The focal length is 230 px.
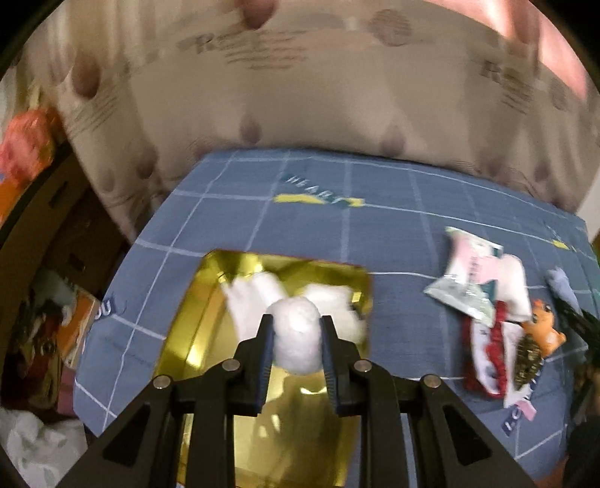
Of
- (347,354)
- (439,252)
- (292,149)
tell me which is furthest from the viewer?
(292,149)

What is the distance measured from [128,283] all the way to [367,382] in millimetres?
335

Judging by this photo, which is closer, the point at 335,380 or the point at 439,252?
the point at 335,380

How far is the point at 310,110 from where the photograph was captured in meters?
0.358

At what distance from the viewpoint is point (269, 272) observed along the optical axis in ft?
0.808

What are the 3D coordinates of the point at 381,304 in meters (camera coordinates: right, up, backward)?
(0.093, -0.050, -0.237)

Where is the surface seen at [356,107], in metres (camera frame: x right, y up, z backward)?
(0.107, 0.268, -0.337)

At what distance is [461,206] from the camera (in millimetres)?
327

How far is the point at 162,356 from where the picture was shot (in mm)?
167

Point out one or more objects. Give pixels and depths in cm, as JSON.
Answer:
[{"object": "gold box", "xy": [195, 300], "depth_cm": 21.7}, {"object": "white cotton ball", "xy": [298, 338], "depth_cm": 10.5}]

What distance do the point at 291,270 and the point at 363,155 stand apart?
31.9 cm

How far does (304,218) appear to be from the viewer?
12.84 inches

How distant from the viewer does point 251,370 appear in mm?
75

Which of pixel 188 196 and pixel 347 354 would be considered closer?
pixel 347 354

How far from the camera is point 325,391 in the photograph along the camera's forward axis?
18.7 cm

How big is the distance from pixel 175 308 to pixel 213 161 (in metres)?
0.335

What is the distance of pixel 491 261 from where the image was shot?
209mm

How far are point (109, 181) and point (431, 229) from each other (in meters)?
0.706
